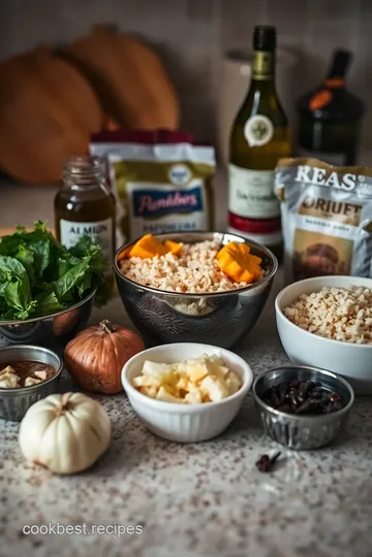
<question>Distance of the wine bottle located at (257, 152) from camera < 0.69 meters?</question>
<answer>No</answer>
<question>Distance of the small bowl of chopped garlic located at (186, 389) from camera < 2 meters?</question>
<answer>Yes</answer>
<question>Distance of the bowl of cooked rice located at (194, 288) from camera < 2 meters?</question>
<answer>Yes</answer>
